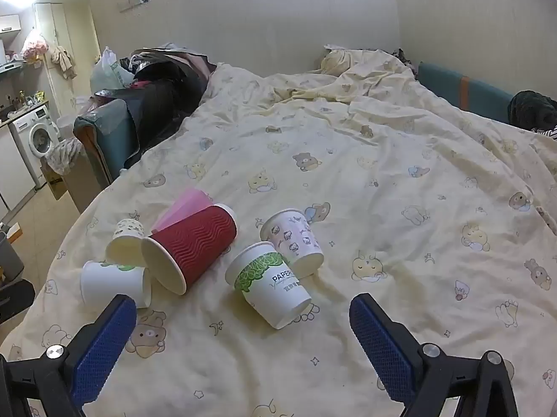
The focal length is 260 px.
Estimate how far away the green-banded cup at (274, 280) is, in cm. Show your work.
True size ≈ 5.9 cm
Opposite edges: (247, 302), (290, 268)
Size in the image = √((290 - 247)² + (302 - 268)²) = 55 px
Distance = focal length × true size / size in the image = 260 × 5.9 / 55 = 27.9 cm
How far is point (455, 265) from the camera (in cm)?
26.9
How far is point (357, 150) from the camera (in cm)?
55.9
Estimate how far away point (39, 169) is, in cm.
204.3
